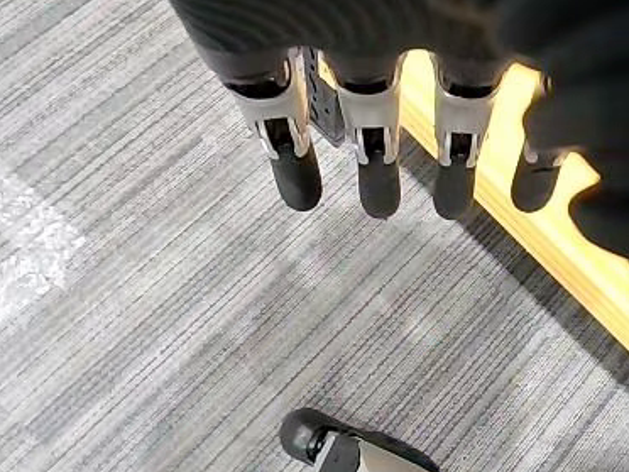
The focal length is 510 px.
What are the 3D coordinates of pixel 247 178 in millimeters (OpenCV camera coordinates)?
(-77, -68, 660)

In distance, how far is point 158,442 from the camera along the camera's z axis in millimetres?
579

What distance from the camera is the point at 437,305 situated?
1.924ft

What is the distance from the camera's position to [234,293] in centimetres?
61.9

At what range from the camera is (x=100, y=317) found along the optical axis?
2.060 ft

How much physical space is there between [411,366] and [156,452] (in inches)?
11.50

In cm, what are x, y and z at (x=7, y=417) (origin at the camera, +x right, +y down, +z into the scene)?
(-32.3, 19.7, 60.3)

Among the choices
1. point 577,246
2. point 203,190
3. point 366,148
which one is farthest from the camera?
point 203,190

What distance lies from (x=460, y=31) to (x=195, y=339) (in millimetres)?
570

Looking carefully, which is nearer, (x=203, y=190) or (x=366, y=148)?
(x=366, y=148)

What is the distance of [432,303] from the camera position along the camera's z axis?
0.587 meters

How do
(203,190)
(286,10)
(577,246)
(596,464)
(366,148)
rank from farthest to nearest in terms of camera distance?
(203,190)
(596,464)
(577,246)
(366,148)
(286,10)

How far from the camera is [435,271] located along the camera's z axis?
59.9cm

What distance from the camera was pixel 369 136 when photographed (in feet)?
0.519

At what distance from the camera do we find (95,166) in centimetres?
68.5

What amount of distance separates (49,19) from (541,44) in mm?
814

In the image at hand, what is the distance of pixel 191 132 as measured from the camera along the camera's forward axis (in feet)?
2.251

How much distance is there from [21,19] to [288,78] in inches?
29.62

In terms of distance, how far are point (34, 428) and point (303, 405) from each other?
11.17 inches

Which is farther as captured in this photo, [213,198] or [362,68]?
[213,198]

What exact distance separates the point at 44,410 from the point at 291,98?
58.6 centimetres

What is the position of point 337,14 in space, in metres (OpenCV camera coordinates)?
(0.004, -0.032, 0.080)

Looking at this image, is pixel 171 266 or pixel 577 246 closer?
pixel 577 246
